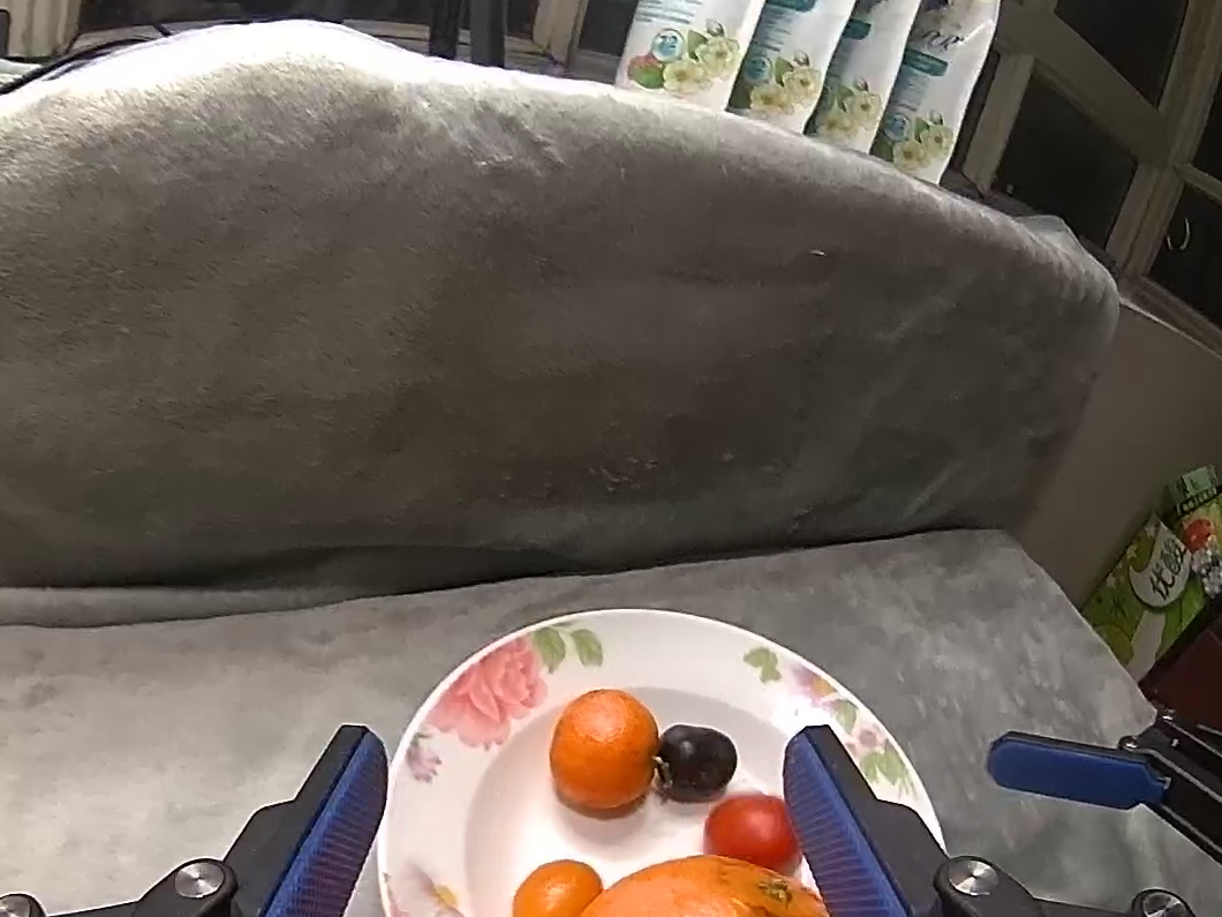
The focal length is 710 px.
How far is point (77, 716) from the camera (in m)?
0.196
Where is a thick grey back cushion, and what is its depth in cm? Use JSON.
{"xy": [314, 307], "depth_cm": 19.1}
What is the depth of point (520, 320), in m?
0.221
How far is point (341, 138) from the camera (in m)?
0.166
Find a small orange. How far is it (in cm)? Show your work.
Position in the image: (602, 750)
Edge pixels: (593, 809), (612, 690)
Size in pixels = sqrt((612 - 593)**2 + (809 - 690)**2) = 121 px
Physical size ~ 3.8 cm
Depth = focal length * physical size / size in pixels = 710 * 3.8 / 121 = 22.3 cm
